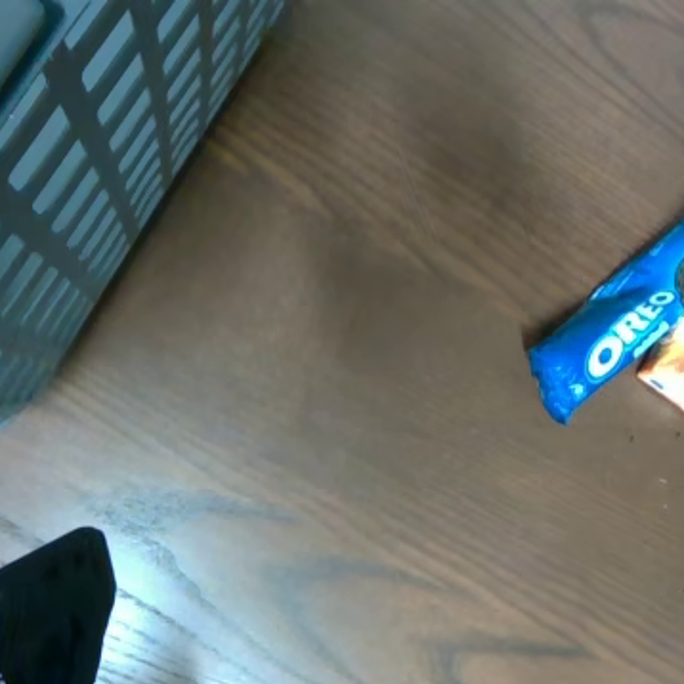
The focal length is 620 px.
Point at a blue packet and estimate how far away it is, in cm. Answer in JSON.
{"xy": [639, 302], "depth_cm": 41.4}
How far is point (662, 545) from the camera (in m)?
0.43
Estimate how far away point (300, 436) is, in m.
0.39
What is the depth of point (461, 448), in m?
0.41
